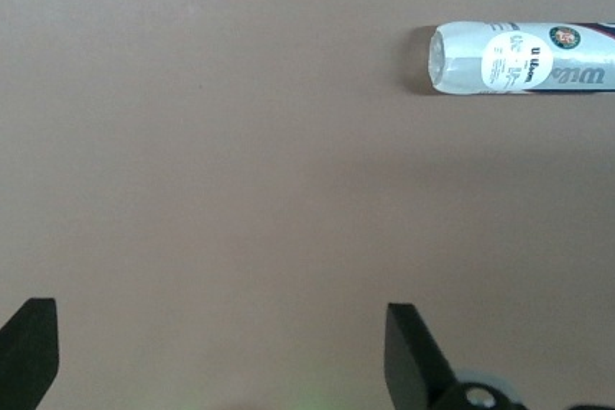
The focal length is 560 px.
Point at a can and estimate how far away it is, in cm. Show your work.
Position in the image: (474, 56)
Edges: (546, 23), (546, 92)
Size in the image = 92 - 23 = 69 px
Actual size: about 6.9 cm
Distance = focal length * actual size / size in the image = 560 * 6.9 / 69 = 56.0 cm
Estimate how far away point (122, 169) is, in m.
0.656
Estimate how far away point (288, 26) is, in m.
0.617
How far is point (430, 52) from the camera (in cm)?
59.5
